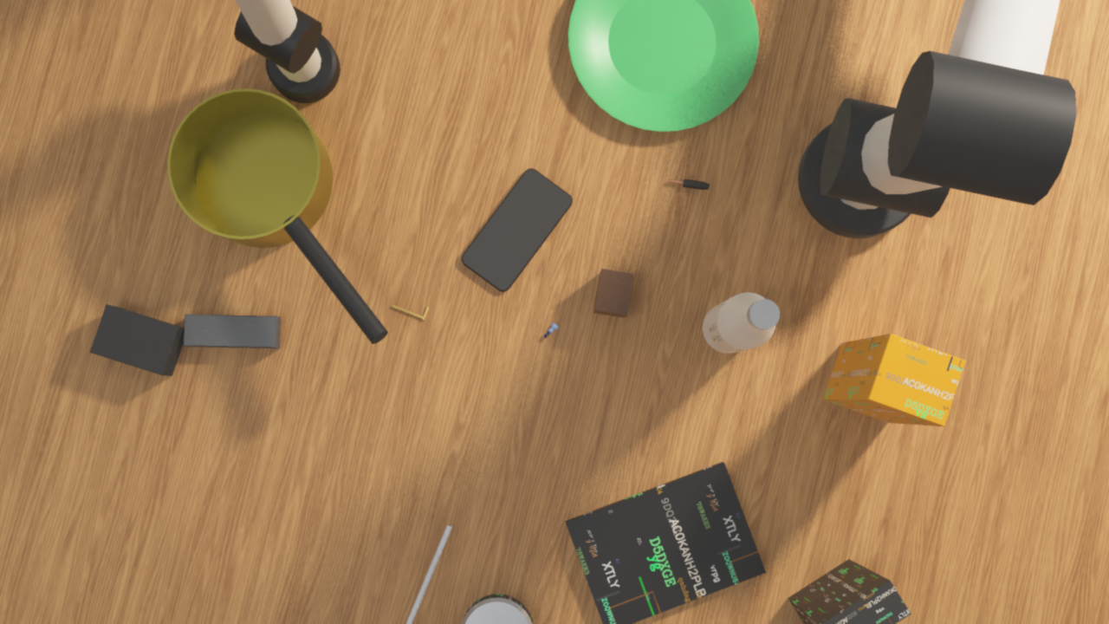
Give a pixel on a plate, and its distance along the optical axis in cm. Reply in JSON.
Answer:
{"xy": [664, 57], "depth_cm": 141.8}

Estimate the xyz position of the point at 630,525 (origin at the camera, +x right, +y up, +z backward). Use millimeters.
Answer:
(88, -248, -1366)

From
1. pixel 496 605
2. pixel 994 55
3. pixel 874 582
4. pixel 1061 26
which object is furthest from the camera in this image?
pixel 1061 26

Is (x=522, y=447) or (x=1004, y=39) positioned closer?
(x=1004, y=39)

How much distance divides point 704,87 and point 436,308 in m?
0.417

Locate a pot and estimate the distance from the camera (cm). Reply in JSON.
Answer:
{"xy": [260, 182], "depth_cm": 140.1}

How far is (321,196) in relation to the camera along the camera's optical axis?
1.355 m

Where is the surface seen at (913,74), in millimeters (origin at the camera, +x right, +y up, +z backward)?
(312, 206, -1020)

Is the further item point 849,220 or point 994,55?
point 849,220

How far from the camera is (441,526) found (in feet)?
4.518

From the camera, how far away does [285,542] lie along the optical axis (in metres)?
1.374

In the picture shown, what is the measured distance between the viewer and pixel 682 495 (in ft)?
4.492

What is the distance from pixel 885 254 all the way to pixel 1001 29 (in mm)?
422

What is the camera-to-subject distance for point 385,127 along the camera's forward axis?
1411mm

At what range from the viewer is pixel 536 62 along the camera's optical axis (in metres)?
1.420

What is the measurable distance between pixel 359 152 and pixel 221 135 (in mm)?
165

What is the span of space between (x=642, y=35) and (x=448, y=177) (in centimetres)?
29.0

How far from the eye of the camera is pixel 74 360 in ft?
4.548

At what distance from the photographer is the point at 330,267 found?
129.1 cm
